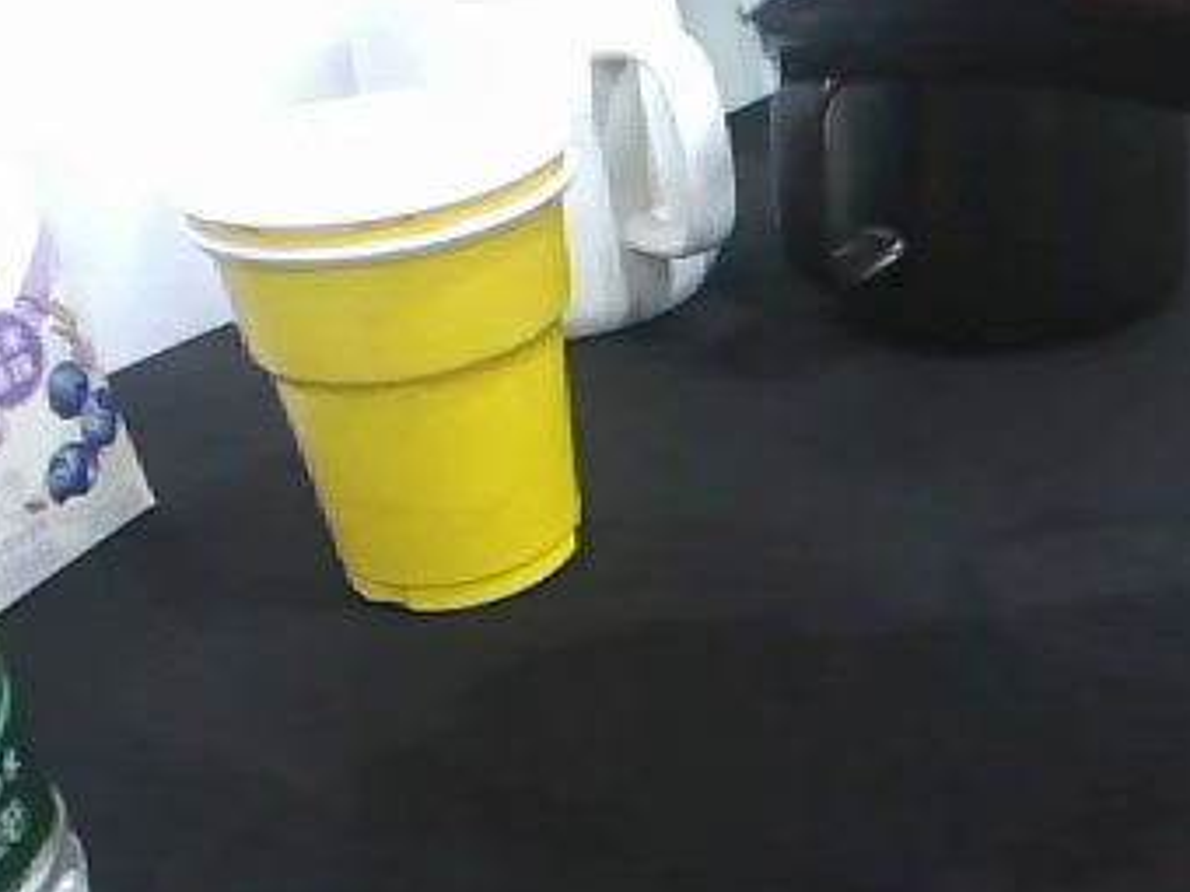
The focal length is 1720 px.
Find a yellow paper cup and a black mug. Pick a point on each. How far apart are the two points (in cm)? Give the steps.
Yellow paper cup: at (400, 323), depth ≈ 29.8 cm
Black mug: at (967, 215), depth ≈ 39.0 cm
Gap across the image ≈ 11.6 cm
Depth gap = 39.0 − 29.8 = 9.2 cm
Total distance = √(gap across the image² + depth gap²) = √(11.6² + 9.2²) = 14.8 cm
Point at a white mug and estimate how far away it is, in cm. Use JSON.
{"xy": [572, 8], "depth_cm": 41.4}
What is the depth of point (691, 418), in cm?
39.2
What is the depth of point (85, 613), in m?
0.34
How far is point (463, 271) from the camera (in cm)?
29.7
